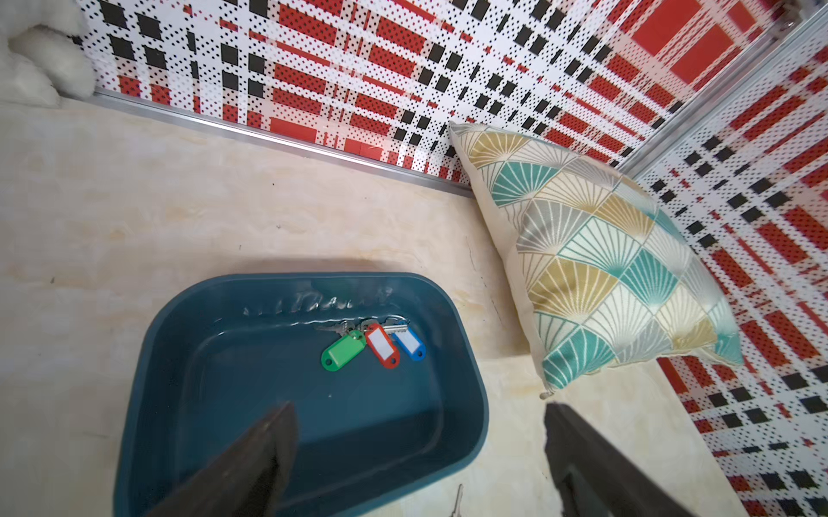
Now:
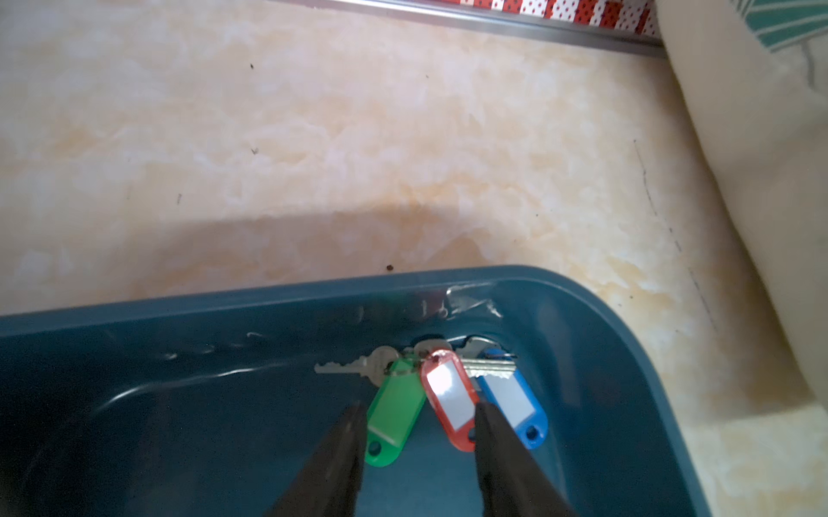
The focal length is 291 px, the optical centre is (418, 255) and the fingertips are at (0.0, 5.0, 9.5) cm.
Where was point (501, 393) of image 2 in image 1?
[403, 338]
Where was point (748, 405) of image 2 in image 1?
[513, 351]
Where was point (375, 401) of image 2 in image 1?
[337, 342]
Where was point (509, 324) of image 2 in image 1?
[407, 307]
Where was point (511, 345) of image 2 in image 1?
[408, 319]
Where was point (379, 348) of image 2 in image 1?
[345, 320]
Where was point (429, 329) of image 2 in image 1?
[369, 313]
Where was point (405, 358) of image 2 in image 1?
[356, 329]
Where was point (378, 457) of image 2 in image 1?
[330, 366]
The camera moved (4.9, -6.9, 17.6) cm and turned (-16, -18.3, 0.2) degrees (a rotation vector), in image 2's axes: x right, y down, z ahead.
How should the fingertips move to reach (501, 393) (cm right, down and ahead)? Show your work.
Same point in image 1: (403, 338)
Lens distortion: small
With the camera's turn undone = (403, 338) rotated by (16, 18.3, -0.2) degrees = (497, 255)
Parallax in y = 255 - 393 = -138 px
Pixels from centre = 255 - 255 = 0 px
Depth = (focal length × move down - pixels from centre × move ahead) / parallax = (291 × (-6.9) - 0 × 17.6) / (-138) = (-2007.9 - 0) / (-138) = -2007.9 / (-138) = 14.6 cm
Right of the camera ≈ 4.2 cm
Down from the camera ≈ 6.5 cm
Offset = (right, down, depth) - fingertips = (4.2, 6.5, 14.6) - (0.0, 5.0, 9.5) = (4.2, 1.5, 5.1) cm
Would closing now pinch that exact spot? no
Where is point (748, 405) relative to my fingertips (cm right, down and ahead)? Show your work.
Same point in image 1: (513, 351)
Lens distortion: small
With the camera's turn undone = (513, 351) rotated by (16, 18.3, -0.2) degrees = (624, 274)
Parallax in y = 274 - 405 = -131 px
Pixels from centre = 274 - 255 = 19 px
Depth = (focal length × move down - pixels from centre × move ahead) / parallax = (291 × (-6.9) - 19 × 17.6) / (-131) = (-2007.9 - 334.4) / (-131) = -2342.3 / (-131) = 17.9 cm
Right of the camera ≈ 20.4 cm
Down from the camera ≈ 8.7 cm
Offset = (right, down, depth) - fingertips = (20.4, 8.7, 17.9) - (0.0, 5.0, 9.5) = (20.4, 3.7, 8.4) cm
Would closing now pinch that exact spot? no
